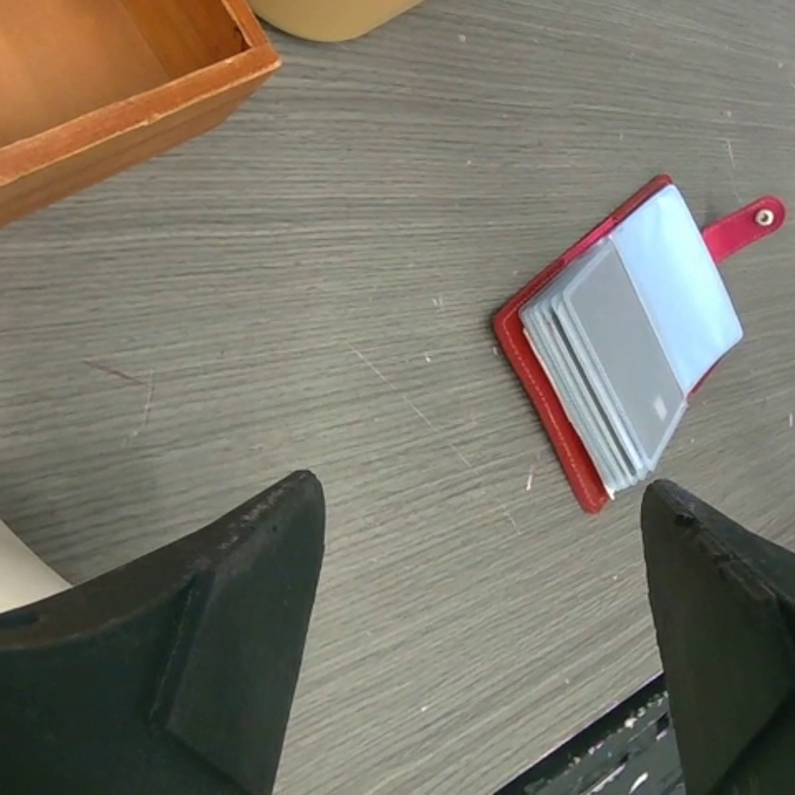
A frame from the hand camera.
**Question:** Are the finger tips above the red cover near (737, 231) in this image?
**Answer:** No.

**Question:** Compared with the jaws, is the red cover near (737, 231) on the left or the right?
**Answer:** The answer is right.

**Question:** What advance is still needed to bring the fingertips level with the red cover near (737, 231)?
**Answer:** Roughly 25cm.

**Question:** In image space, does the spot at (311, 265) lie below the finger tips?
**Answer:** No.

